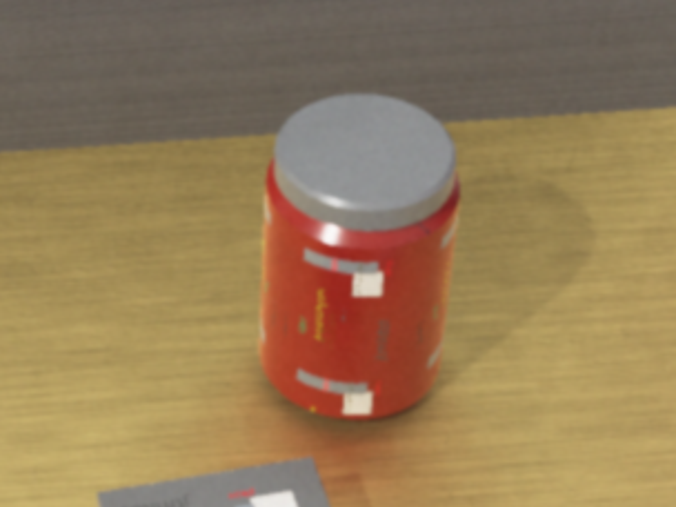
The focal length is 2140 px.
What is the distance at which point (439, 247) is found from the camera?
909mm

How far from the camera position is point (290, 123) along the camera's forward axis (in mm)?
914

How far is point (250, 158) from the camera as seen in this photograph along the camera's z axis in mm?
1094

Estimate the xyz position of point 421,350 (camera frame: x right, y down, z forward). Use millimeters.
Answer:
(36, 42, 946)

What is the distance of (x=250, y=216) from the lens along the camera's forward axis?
1062 millimetres

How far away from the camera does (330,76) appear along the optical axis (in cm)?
132.3

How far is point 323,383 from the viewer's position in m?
0.94

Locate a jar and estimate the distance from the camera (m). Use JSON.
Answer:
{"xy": [356, 254], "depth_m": 0.891}

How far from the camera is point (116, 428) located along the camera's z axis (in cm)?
95.3

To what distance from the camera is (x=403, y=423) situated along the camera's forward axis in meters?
0.97
